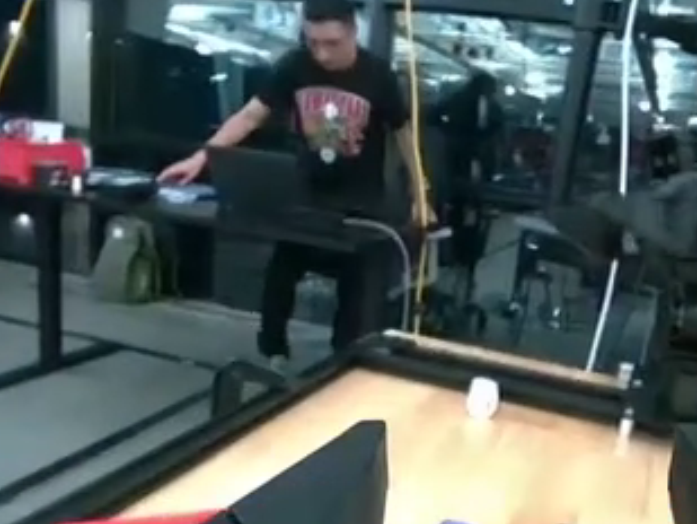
Question: What depth would a depth sensor at the camera report for the surface at (571, 116)?
Answer: 4.2 ft

Question: How far are the surface at (571, 116) and the surface at (682, 394) from each other?
Answer: 2.3 ft

Question: Identify whichever of the surface at (682, 394) and the surface at (183, 195) lies farther from the camera.
Answer: the surface at (183, 195)

Question: Does the camera see the surface at (533, 100) from a shorter distance than the surface at (197, 254)? Answer yes or no.
Answer: yes

Question: Give me the range from the camera to the surface at (219, 306).
Answer: 13.6 ft

Question: What is the true 3D distance from the surface at (533, 100) to the surface at (197, 254)?
Answer: 6.4 ft

